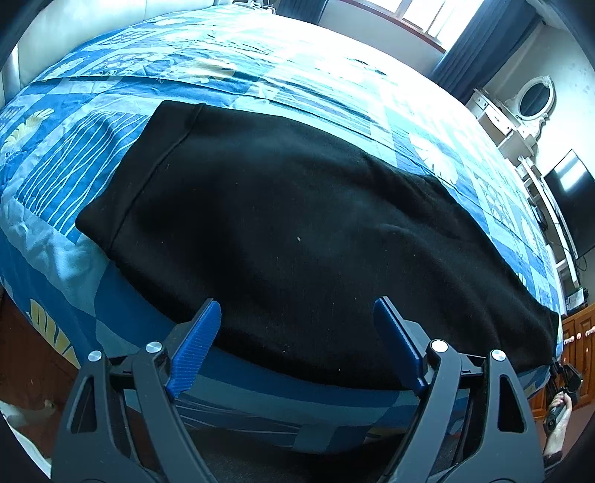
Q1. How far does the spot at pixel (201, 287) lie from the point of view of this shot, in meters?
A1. Roughly 0.119m

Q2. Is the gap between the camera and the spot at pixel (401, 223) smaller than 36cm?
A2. Yes

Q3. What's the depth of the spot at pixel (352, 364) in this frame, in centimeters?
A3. Roughly 12.9cm

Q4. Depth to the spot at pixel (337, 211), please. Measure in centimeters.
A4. Roughly 17.1cm

